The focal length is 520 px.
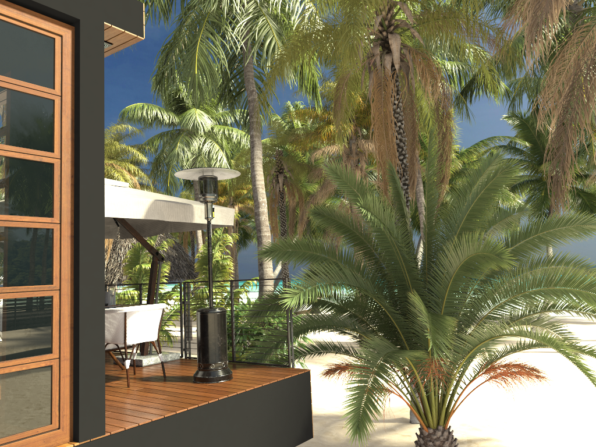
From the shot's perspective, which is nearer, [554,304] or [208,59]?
[554,304]

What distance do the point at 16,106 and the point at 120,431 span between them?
7.67 feet

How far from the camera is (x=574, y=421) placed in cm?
905

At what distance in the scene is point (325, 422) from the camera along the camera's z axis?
9552mm

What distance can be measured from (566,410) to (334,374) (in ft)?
20.8

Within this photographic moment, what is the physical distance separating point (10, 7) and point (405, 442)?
26.5ft

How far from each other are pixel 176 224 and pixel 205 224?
564mm

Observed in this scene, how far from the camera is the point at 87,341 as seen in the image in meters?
3.52

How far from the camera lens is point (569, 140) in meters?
7.09

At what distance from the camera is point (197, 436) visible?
422 cm

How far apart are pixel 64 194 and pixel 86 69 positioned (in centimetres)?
93

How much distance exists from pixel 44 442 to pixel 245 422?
186 centimetres

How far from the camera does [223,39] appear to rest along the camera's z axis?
53.1 feet

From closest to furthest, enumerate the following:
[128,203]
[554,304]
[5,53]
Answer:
[5,53]
[128,203]
[554,304]

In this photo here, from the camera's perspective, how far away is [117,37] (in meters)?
4.12

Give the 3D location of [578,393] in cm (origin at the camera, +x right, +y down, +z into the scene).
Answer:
(644, 413, 1184)

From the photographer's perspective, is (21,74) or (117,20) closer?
(21,74)

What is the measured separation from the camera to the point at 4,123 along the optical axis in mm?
3311

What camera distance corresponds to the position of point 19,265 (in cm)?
329

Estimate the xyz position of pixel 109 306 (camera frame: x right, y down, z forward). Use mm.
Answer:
(-2105, 1037, 5768)

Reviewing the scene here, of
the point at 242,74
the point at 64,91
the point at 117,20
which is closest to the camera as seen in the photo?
the point at 64,91

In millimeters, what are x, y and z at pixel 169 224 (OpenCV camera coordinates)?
(-1795, 149, 7184)

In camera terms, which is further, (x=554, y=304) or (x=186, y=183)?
(x=186, y=183)
